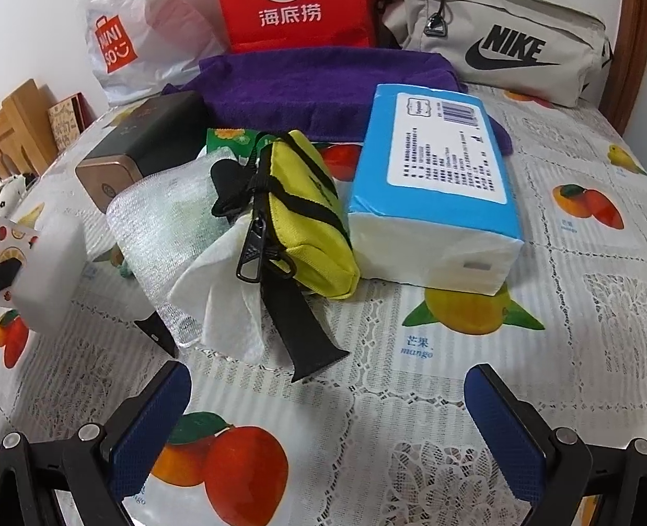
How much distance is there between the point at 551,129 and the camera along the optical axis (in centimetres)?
29.9

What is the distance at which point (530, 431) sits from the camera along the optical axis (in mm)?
62

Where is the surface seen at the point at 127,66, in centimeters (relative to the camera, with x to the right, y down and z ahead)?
(-31.6, -31.8, 37.5)

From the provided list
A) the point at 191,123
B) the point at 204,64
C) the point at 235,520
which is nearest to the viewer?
the point at 235,520

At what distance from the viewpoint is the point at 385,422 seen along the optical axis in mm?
138

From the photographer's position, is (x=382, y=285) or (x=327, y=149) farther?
(x=327, y=149)

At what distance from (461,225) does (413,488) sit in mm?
124

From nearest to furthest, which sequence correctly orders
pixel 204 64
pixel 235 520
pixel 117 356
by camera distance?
pixel 235 520, pixel 117 356, pixel 204 64

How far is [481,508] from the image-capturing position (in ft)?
0.337

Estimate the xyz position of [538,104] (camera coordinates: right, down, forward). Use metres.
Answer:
(0.300, -0.225, 0.338)

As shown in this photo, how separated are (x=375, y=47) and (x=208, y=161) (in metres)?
0.365

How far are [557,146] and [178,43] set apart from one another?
21.30 inches

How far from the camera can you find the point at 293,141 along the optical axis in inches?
7.39

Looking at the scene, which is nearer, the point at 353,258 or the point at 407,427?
the point at 407,427

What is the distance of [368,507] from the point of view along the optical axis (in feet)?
0.368

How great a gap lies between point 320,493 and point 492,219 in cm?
15.1

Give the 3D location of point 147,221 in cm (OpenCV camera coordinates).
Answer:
(-10.3, -2.5, 16.8)

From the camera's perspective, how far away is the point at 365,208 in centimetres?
14.9

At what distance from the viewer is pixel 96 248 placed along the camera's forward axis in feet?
0.767

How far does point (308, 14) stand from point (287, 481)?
517 mm

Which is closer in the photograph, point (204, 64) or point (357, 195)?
point (357, 195)

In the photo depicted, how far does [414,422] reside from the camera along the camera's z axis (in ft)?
0.447
